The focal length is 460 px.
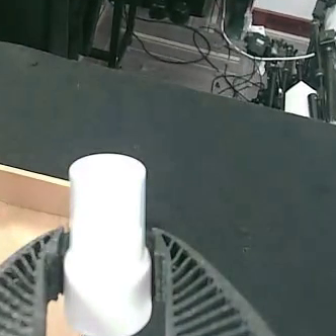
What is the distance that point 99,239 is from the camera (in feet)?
0.377

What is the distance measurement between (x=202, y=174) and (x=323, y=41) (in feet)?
3.085

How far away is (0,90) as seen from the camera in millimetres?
483

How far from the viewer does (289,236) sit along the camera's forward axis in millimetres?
438

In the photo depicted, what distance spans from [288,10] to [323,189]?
1.380 metres

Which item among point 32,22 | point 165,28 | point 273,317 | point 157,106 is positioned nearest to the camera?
point 273,317

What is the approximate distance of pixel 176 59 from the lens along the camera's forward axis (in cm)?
147.6

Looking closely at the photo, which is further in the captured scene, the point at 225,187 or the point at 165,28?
the point at 165,28

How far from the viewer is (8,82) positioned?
49.1cm

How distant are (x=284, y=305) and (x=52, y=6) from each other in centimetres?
58.3

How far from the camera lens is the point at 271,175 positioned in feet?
1.553

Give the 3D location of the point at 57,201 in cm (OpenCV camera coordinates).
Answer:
(-9.6, 2.9, 39.1)

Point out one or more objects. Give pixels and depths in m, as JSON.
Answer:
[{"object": "box", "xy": [7, 243], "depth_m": 0.387}]

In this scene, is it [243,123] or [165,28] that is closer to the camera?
[243,123]

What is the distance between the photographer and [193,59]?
1.487 m

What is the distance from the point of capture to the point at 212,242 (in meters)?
0.421

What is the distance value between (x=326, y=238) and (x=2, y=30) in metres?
0.606

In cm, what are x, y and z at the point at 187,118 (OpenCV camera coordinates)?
(2.1, -5.4, 50.1)
